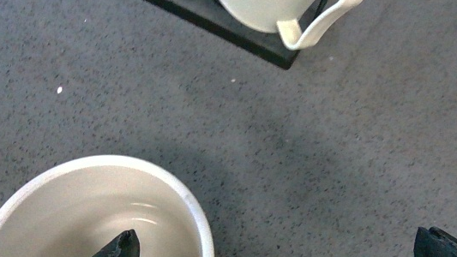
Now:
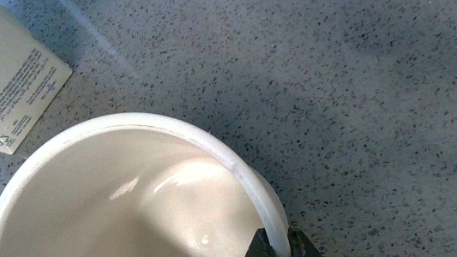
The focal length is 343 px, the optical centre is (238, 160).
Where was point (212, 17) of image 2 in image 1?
[15, 28]
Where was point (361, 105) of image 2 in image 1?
[128, 95]
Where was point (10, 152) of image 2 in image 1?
out of view
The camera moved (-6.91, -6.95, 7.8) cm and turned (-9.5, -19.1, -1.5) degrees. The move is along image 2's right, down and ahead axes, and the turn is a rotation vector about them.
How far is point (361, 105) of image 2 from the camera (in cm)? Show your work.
In image 1: (128, 95)
Lens distortion: small
With the camera's turn undone = (128, 95) rotated by (9.5, 19.1, 1.5) degrees = (246, 36)
Shift in x = 246 - 361 = -115 px
Pixels from centre = 246 - 238 = 8 px
Depth = (focal length * move right - pixels from centre * move ahead) / shift = (343 * (-6.91) - 8 * 7.8) / (-115) = (-2370.13 - 62.4) / (-115) = -2432.53 / (-115) = 21.2 cm
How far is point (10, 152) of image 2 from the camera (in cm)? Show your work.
In image 1: out of view, so can't triangulate
Estimated depth ≈ 22.5 cm
